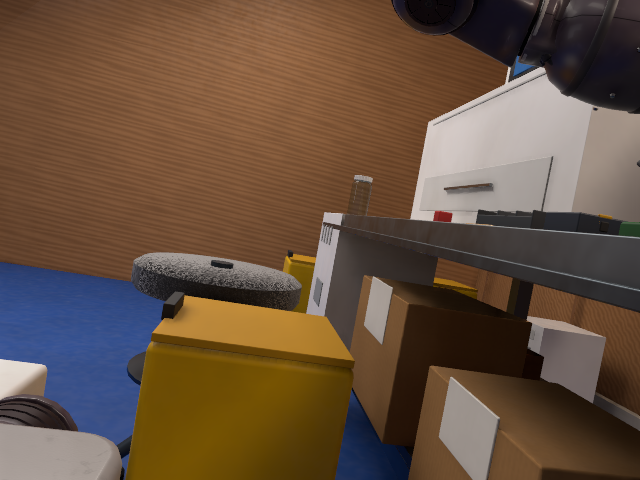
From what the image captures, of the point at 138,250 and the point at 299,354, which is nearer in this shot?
the point at 299,354

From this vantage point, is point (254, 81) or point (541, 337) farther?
point (254, 81)

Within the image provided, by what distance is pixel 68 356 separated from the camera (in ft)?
6.668

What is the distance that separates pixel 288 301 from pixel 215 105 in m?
2.986

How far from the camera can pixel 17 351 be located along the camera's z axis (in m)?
1.987

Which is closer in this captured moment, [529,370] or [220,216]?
[529,370]

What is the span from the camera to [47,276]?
3487 millimetres

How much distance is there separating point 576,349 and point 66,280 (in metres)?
3.259

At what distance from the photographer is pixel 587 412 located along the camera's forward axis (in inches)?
29.11

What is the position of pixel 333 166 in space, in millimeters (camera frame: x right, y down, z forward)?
(110, -601, 3982)

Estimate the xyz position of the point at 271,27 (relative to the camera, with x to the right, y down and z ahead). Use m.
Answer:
(-0.383, -1.677, 3.845)

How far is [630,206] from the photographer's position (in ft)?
3.621

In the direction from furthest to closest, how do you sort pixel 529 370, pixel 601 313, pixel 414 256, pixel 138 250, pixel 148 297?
pixel 138 250, pixel 148 297, pixel 601 313, pixel 414 256, pixel 529 370

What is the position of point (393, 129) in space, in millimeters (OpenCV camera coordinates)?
(608, -913, 4027)

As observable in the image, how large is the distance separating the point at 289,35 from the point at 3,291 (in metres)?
2.709

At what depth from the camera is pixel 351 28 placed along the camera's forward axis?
12.885 ft

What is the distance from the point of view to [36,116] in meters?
3.665

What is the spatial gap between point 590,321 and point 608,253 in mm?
2730

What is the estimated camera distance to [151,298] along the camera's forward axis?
11.089 ft

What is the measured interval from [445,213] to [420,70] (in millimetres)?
3348

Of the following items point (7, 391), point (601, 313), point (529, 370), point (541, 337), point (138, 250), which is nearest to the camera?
point (7, 391)

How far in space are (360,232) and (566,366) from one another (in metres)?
1.681

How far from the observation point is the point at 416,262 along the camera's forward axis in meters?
1.682
